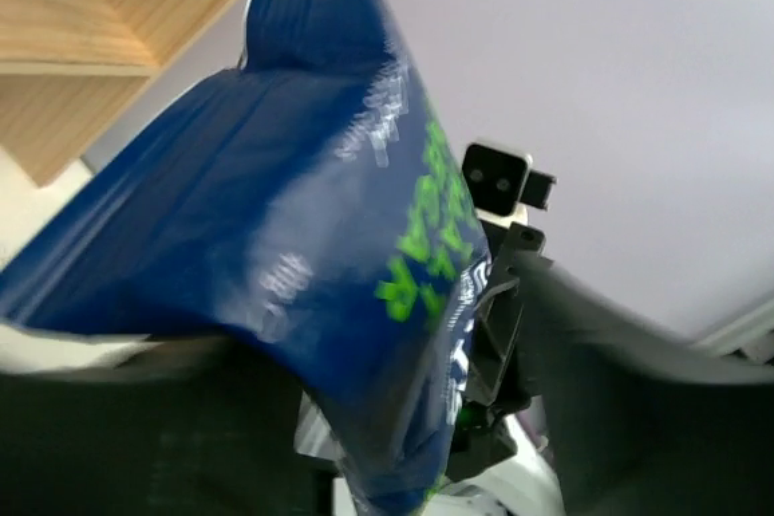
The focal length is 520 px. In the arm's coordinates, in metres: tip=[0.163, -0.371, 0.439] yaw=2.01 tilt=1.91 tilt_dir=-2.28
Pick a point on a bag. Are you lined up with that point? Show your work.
Bag: at (289, 211)
Going straight down, the gripper lands at: (423, 267)
Offset right in the picture ≈ -0.043 m
Offset up in the picture ≈ -0.054 m (measured in the arm's xy plane; from this camera angle, the point appears above the landing spot)
Picture right, in the arm's axes = (cos(yaw), sin(yaw)) = (cos(2.01), sin(2.01)) = (-0.425, 0.905)
Picture up, in the arm's axes = (-sin(yaw), cos(yaw)) = (-0.905, -0.425)
Move = offset right × picture right + offset up × picture up = -0.043 × (-0.425, 0.905) + (-0.054) × (-0.905, -0.425) = (0.067, -0.016) m
New position = tip + move = (0.163, -0.371) + (0.067, -0.016) = (0.230, -0.387) m
Distance to move = √(0.067² + (-0.016)²) = 0.069 m
Lined up (within 0.02 m)? 0.069 ≥ 0.02, so no
